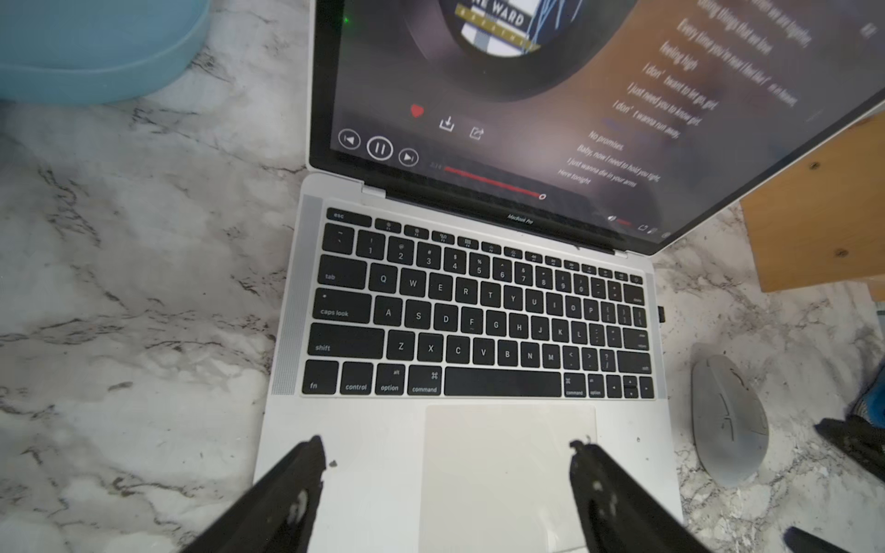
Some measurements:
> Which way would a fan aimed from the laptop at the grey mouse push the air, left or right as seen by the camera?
Right.
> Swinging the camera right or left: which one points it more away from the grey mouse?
Left.
